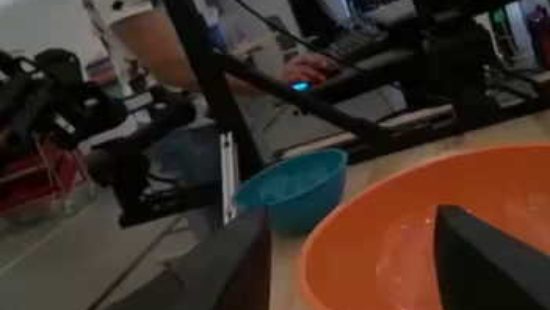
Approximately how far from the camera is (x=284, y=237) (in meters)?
0.585

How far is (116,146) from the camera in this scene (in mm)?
853

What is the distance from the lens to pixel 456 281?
0.301 feet

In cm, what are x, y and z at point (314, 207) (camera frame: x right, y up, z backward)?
(4.4, -5.7, -56.0)

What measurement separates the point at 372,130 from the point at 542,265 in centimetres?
66.5

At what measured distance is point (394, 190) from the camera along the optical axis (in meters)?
0.383

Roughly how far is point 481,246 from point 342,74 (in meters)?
0.998

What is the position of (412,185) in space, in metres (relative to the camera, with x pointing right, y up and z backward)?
(0.106, -0.023, -0.384)

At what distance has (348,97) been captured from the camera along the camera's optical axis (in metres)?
1.043

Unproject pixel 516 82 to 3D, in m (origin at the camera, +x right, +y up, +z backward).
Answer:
(0.327, 0.099, -0.666)

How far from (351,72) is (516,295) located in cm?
100.1

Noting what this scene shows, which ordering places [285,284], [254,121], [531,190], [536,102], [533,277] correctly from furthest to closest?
[254,121]
[536,102]
[285,284]
[531,190]
[533,277]

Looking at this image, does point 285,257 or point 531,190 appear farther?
point 285,257

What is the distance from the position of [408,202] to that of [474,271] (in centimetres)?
30.8

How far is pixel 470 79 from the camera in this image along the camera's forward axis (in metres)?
0.674

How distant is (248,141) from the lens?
30.86 inches

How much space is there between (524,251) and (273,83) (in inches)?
26.68

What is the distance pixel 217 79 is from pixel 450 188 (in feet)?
1.452

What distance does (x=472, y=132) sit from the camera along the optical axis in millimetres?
654

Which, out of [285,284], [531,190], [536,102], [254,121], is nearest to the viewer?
[531,190]

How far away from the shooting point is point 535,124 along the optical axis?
594 millimetres

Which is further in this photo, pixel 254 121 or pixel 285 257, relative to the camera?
pixel 254 121

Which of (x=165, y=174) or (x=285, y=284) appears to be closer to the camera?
(x=285, y=284)
